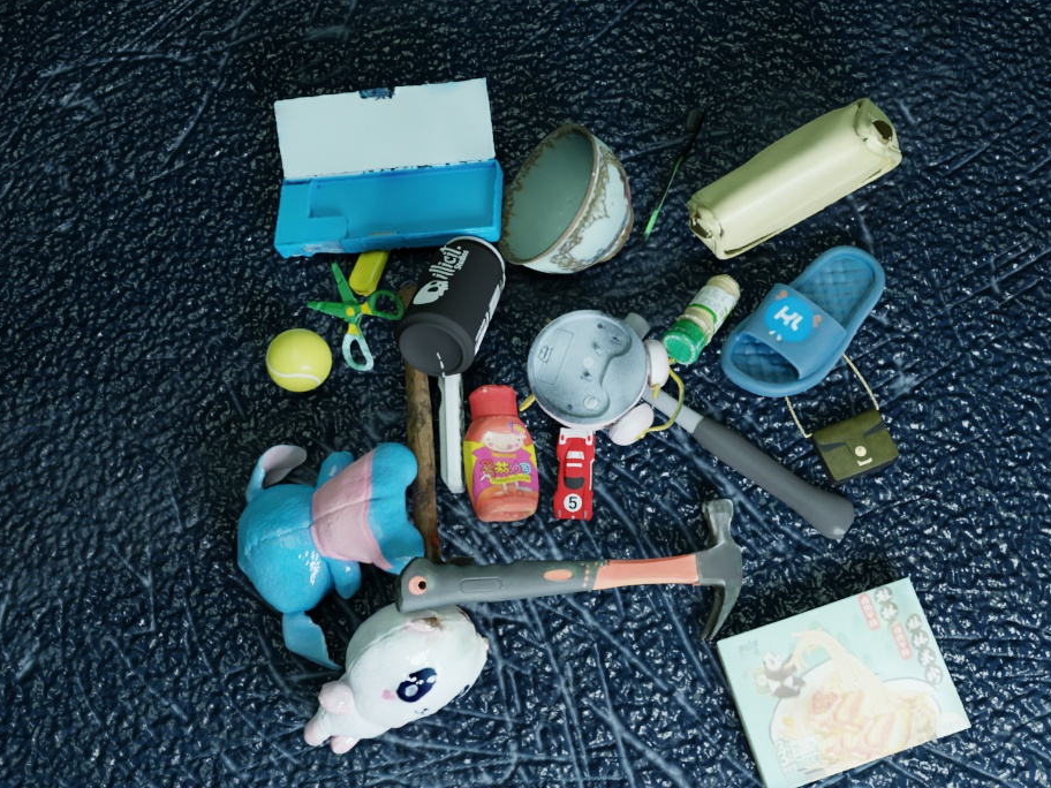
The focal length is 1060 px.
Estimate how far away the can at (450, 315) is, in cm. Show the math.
Opposite edges: (483, 239), (421, 372)
Actual size parallel to the image plane ≈ 14.8 cm
Apparent size = √((483 - 421)² + (372 - 239)²) = 147 px
Distance = focal length · actual size / apparent size = 1060 · 14.8 / 147 = 106.7 cm
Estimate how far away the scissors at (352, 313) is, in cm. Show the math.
Opposite edges: (362, 254), (362, 371)
Actual size parallel to the image plane ≈ 12.4 cm
Apparent size = 371 - 254 = 117 px
Distance = focal length · actual size / apparent size = 1060 · 12.4 / 117 = 112.3 cm
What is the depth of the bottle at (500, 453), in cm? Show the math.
Opposite edges: (493, 385), (505, 521)
Actual size parallel to the image plane ≈ 13.7 cm
Apparent size = √((505 - 493)² + (521 - 385)²) = 137 px
Distance = focal length · actual size / apparent size = 1060 · 13.7 / 137 = 106.0 cm
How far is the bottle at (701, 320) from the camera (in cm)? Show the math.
Opposite edges: (733, 278), (671, 362)
Actual size parallel to the image plane ≈ 10.7 cm
Apparent size = √((733 - 671)² + (362 - 278)²) = 104 px
Distance = focal length · actual size / apparent size = 1060 · 10.7 / 104 = 109.1 cm
